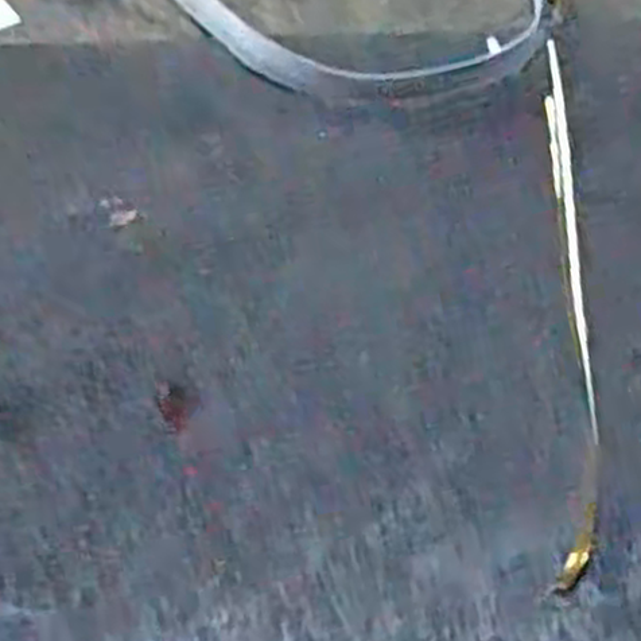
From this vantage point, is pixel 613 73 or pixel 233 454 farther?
pixel 613 73

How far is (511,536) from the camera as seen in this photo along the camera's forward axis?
661 millimetres

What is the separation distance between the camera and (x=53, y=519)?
0.705 m

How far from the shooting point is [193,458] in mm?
727

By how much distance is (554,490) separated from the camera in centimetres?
67.2

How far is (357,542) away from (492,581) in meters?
0.090

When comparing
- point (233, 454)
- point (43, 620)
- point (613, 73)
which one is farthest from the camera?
point (613, 73)

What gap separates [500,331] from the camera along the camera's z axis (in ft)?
2.481

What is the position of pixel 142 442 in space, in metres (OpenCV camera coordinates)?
(-0.124, 0.085, 0.740)

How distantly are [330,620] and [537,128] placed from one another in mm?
427

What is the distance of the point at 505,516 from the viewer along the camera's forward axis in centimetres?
66.9

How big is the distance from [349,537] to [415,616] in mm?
67

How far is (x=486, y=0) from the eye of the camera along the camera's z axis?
3.174 feet

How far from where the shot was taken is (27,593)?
669 millimetres

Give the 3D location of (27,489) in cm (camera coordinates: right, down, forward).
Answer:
(-19.6, 11.4, 72.0)

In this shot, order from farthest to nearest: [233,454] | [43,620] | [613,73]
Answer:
[613,73], [233,454], [43,620]

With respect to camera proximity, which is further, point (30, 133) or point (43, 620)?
point (30, 133)

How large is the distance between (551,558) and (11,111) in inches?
23.37

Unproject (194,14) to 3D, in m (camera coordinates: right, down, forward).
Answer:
(-0.115, -0.283, 0.990)

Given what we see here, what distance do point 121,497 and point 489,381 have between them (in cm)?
26.5

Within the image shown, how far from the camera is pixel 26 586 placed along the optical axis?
0.672 metres

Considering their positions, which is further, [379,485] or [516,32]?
[516,32]

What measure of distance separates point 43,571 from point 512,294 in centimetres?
37.7
